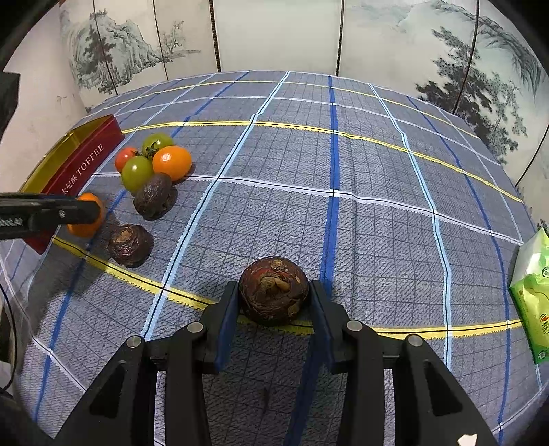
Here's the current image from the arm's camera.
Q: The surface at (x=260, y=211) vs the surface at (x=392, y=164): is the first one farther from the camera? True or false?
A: False.
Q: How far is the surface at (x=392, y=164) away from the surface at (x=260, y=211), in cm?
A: 15.6 cm.
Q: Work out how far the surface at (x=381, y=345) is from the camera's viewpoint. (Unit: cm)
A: 6.1 cm.
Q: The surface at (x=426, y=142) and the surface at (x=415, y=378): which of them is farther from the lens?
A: The surface at (x=426, y=142).
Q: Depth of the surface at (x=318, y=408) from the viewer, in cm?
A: 8.5 cm.
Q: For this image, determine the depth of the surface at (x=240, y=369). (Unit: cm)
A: 10.0 cm.
